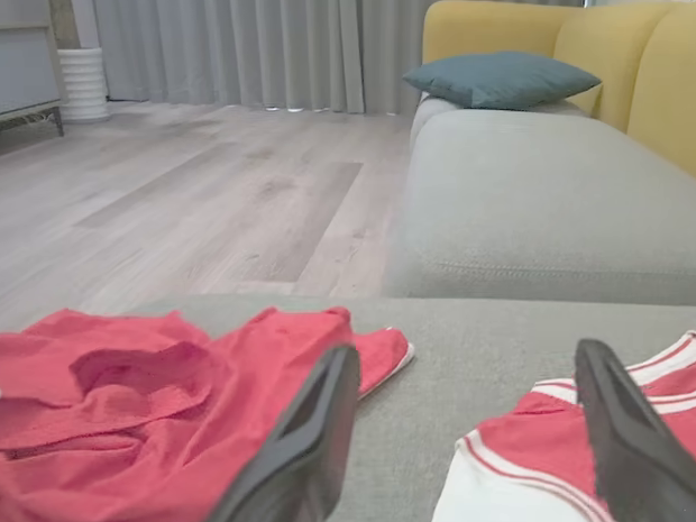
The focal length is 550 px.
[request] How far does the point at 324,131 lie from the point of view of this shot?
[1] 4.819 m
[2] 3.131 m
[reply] [2]
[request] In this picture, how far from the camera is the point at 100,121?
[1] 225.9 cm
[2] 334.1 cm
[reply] [2]
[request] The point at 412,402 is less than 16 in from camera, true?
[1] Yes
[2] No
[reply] [1]
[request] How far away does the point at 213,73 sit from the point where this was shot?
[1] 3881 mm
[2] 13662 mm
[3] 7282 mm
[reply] [1]
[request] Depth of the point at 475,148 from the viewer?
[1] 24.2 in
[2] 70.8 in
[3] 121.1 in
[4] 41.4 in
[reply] [4]
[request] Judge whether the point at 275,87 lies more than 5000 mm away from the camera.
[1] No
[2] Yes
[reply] [1]
